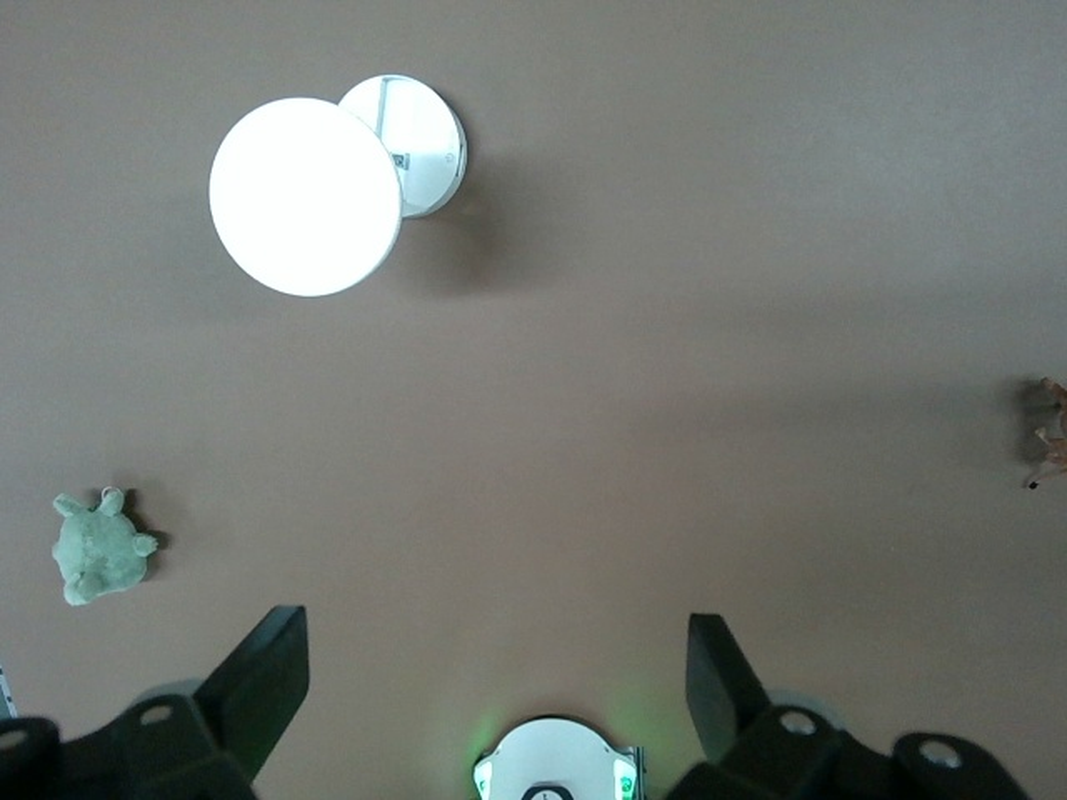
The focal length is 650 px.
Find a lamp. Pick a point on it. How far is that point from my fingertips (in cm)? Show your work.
Where the fingertips would meet: at (498, 651), depth ≈ 16.4 cm
Lamp: at (317, 179), depth ≈ 39.2 cm
Forward = object depth - fingertip depth = 39.2 - 16.4 = 22.8 cm
Right of the fingertips ≈ -12.4 cm
Down from the fingertips ≈ -20.1 cm
Distance = √(forward² + right² + down²) = √(22.8² + (-12.4)² + (-20.1)²) = 32.8 cm
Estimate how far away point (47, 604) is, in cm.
74.1
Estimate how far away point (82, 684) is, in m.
0.767
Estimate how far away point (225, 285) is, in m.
0.635
